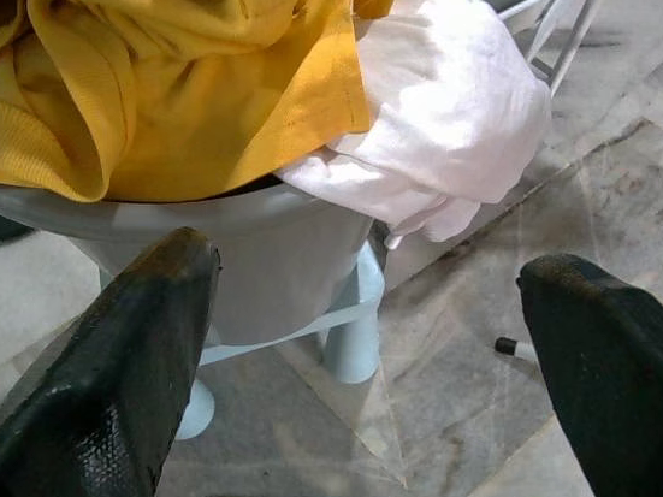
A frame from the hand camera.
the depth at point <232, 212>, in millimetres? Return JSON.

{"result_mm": 205}

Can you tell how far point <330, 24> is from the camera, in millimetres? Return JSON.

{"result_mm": 210}

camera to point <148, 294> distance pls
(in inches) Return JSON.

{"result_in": 2.8}

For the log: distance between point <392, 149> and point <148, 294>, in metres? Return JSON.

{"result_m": 0.165}

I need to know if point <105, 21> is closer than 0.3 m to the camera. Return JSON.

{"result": true}

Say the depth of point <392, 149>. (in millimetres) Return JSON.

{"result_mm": 218}

